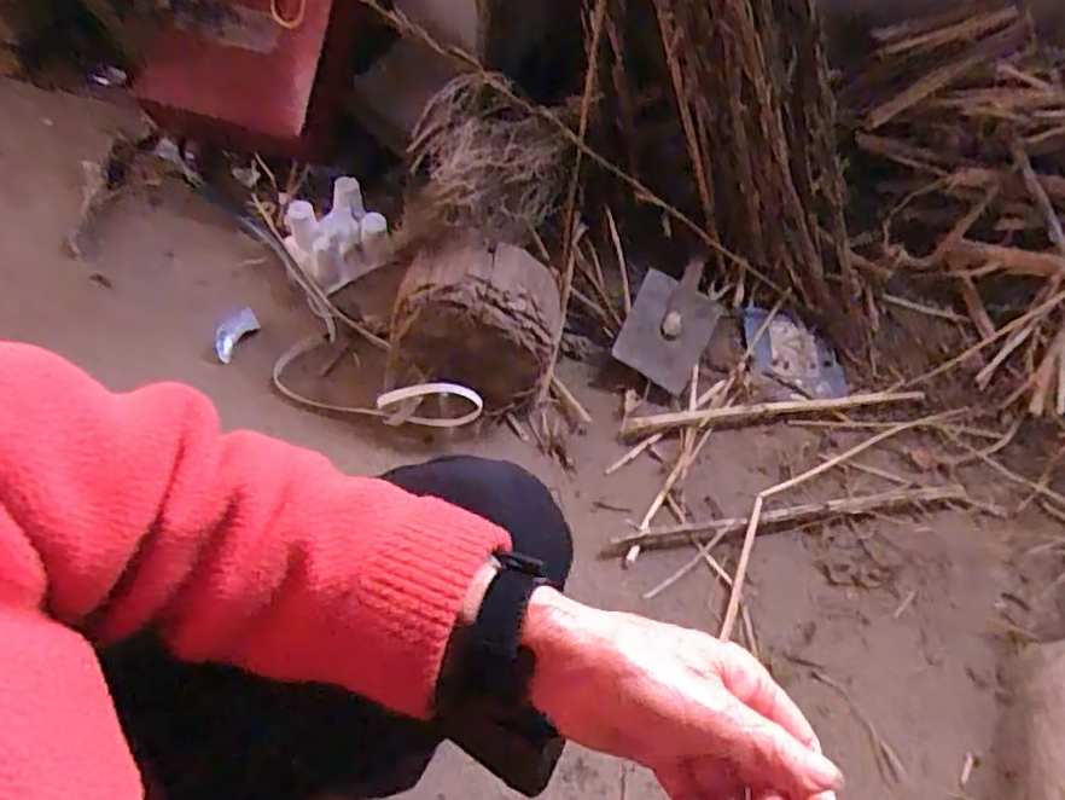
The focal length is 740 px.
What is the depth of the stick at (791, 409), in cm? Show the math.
Edges: (620, 428), (923, 392)
Physical span ≈ 38.0 cm
Apparent span = √((923 - 620)² + (428 - 392)²) = 305 px
Depth = focal length · physical span / apparent span = 740 · 38.0 / 305 = 92.2 cm
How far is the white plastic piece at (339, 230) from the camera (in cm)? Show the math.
Edges: (297, 265), (384, 216)
Physical span ≈ 13.4 cm
Apparent span = √((384 - 297)² + (265 - 216)²) = 100 px
Depth = focal length · physical span / apparent span = 740 · 13.4 / 100 = 99.2 cm
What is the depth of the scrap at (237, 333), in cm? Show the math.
Edges: (254, 312), (215, 354)
Physical span ≈ 7.3 cm
Apparent span = √((254 - 215)² + (354 - 312)²) = 57 px
Depth = focal length · physical span / apparent span = 740 · 7.3 / 57 = 94.8 cm
